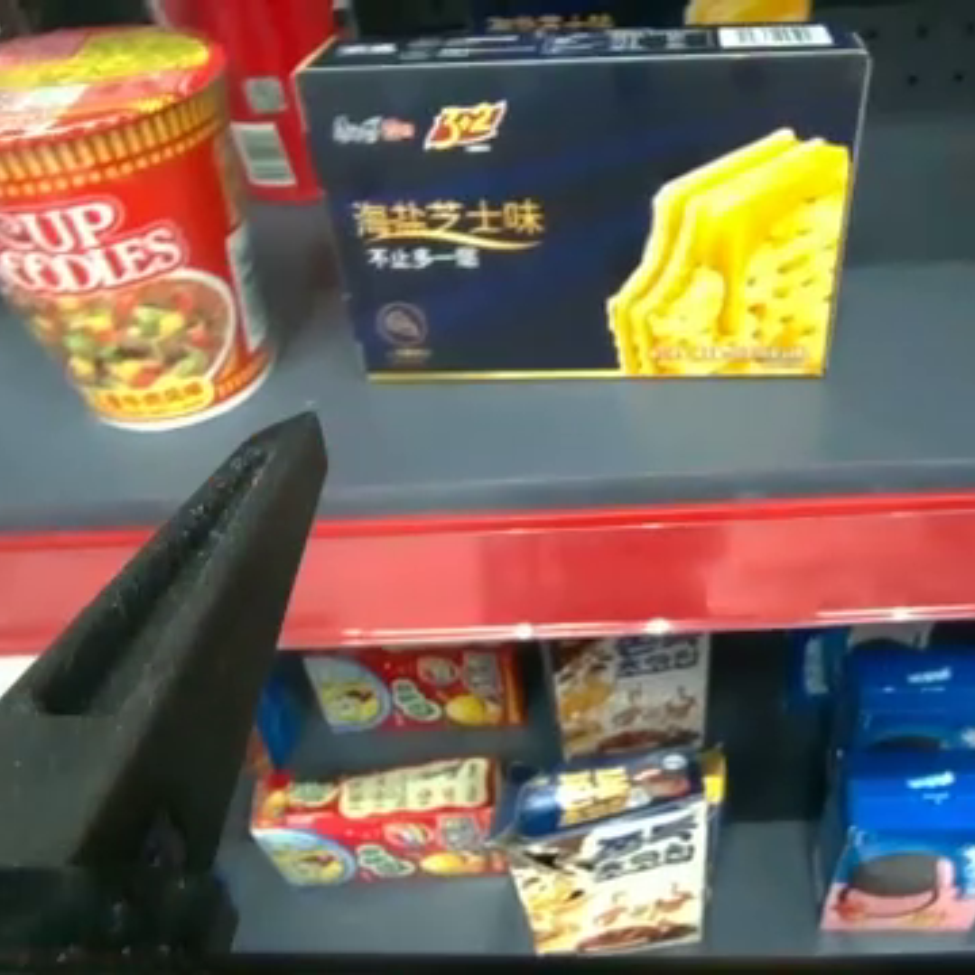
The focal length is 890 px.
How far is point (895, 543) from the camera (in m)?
0.264
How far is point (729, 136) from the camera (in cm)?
24.9
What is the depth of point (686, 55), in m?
0.237
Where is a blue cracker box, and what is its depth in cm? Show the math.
Position in the image: (589, 177)
Opposite edges: (327, 204), (850, 199)
Size in pixels = √((850 − 327)² + (204 − 199)²) = 523 px
Physical size ≈ 15.5 cm
Depth = focal length × physical size / size in pixels = 890 × 15.5 / 523 = 26.4 cm
